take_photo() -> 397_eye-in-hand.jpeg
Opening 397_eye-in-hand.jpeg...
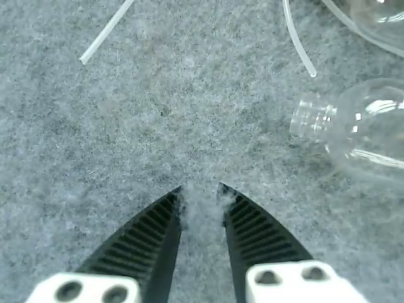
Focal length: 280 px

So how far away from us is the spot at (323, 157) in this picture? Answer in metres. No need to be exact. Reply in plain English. Measured from the camera, the spot at (323, 157) is 0.14 m away.
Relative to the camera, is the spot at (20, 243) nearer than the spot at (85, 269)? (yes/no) No
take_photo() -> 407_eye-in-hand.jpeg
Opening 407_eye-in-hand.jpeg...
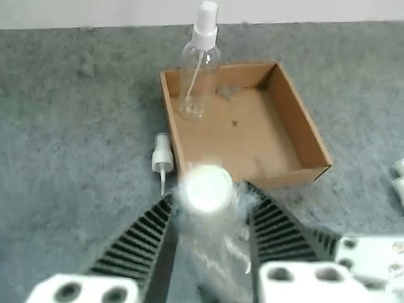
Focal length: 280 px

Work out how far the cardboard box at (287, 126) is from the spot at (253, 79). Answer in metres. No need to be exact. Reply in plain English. The actual distance between the cardboard box at (287, 126) and the spot at (253, 79) is close to 0.09 m.
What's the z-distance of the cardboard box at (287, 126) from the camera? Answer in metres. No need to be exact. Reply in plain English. From where the picture was taken, the cardboard box at (287, 126) is about 0.42 m away.
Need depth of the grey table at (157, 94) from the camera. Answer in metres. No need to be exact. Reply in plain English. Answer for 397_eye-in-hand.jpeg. The scene depth at the grey table at (157, 94) is 0.15 m.
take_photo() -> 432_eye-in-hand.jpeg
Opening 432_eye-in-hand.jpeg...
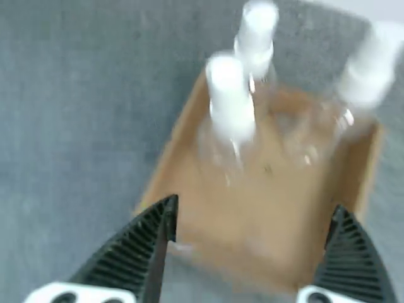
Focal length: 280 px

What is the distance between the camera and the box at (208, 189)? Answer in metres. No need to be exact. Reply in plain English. Looking through the camera, the box at (208, 189) is about 0.25 m away.
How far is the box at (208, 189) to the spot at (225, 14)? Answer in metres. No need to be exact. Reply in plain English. Measured point to point, the box at (208, 189) and the spot at (225, 14) are 0.19 m apart.
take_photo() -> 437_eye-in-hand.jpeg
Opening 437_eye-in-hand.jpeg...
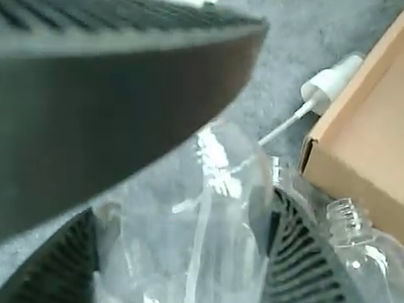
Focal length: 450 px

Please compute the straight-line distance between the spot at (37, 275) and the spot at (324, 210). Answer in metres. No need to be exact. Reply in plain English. From the spot at (37, 275) to the spot at (324, 210) it is 0.18 m.
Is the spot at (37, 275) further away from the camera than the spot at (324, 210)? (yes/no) No
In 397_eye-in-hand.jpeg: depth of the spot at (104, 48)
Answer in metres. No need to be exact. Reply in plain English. The spot at (104, 48) sits 0.16 m from the camera.
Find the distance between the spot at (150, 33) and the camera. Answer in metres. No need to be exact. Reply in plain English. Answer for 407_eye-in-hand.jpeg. In camera coordinates, the spot at (150, 33) has a depth of 0.50 m.
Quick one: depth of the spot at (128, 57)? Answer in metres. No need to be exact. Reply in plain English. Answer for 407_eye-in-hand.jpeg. The spot at (128, 57) is at a depth of 0.47 m.
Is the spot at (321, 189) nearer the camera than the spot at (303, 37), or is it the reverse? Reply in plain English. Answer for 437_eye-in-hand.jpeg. Out of the spot at (321, 189) and the spot at (303, 37), closest to the camera is the spot at (321, 189).
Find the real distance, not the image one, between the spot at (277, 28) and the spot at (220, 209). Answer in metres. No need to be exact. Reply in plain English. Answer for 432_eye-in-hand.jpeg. From the spot at (277, 28) to the spot at (220, 209) it is 0.20 m.
